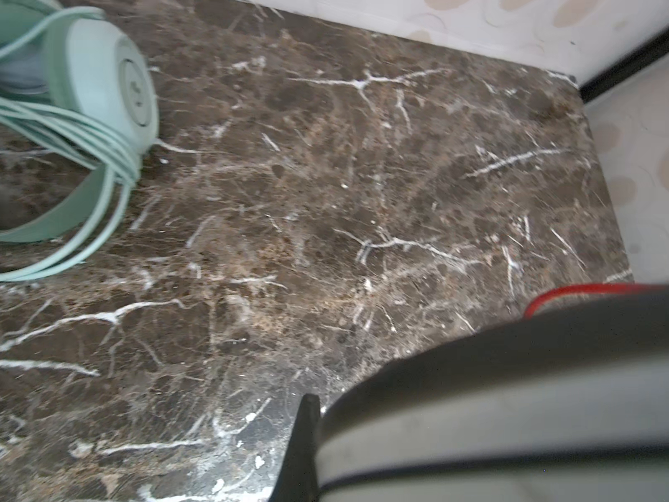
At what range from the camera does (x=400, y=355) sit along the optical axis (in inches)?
13.44

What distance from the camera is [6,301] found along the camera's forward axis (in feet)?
0.767

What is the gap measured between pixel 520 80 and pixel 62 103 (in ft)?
2.159

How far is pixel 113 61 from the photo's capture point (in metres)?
0.212

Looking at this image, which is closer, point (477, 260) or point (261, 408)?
point (261, 408)

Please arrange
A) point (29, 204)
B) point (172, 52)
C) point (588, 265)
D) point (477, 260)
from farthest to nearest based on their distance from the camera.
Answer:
point (588, 265) → point (477, 260) → point (172, 52) → point (29, 204)

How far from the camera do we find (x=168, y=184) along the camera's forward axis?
29.4 cm

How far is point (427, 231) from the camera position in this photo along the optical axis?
391mm

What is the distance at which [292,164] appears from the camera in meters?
0.345

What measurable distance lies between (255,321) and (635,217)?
0.738 m

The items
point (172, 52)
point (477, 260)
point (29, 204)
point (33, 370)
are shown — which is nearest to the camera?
point (33, 370)

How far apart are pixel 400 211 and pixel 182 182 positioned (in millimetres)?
267

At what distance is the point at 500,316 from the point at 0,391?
1.767 feet

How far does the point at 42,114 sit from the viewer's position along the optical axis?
203mm

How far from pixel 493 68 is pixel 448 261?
35.9 cm

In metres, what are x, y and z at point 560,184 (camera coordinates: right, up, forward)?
(0.394, 0.109, 0.503)

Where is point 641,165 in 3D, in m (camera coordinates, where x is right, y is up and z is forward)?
(0.589, 0.153, 0.557)

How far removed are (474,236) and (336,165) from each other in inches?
8.80

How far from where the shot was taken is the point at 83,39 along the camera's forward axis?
0.665ft

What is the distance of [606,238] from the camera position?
51.3cm

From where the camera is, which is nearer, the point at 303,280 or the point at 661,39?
the point at 303,280

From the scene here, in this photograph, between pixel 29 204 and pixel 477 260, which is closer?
pixel 29 204

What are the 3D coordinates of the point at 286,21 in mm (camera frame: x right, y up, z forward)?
(-66, 293, 383)
